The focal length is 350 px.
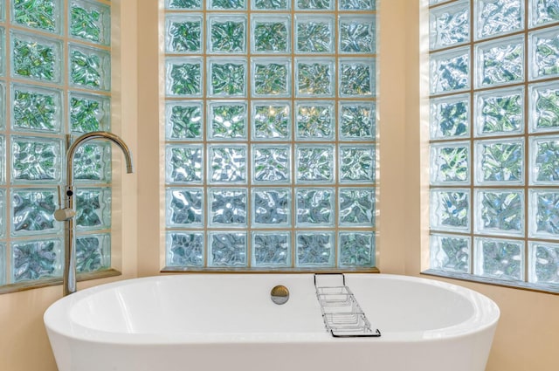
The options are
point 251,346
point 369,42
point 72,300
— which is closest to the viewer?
point 251,346

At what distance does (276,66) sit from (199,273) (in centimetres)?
106

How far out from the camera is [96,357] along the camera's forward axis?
0.86m

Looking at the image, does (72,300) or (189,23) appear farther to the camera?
(189,23)

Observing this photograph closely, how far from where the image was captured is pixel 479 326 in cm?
92

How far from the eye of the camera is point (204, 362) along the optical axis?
0.84 m

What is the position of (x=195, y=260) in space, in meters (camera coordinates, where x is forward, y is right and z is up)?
(1.74, -0.41, -0.37)

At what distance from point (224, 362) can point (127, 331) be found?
709mm

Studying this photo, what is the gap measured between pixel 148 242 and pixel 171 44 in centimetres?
96

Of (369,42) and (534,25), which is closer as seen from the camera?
(534,25)

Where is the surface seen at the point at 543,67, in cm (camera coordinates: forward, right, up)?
(140, 104, 47)

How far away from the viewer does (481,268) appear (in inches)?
60.2

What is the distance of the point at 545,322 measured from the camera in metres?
1.29

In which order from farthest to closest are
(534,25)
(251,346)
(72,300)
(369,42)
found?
(369,42), (534,25), (72,300), (251,346)

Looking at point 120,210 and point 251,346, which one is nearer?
point 251,346

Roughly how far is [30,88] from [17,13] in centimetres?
29

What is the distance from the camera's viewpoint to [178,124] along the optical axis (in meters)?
1.74

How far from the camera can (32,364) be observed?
1.31 meters

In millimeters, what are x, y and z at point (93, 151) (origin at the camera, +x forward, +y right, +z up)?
(1605, -845, 154)

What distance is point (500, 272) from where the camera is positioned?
1.49 meters

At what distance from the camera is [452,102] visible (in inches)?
63.7

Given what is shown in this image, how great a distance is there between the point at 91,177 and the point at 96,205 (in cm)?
13

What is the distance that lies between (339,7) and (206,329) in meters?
1.61
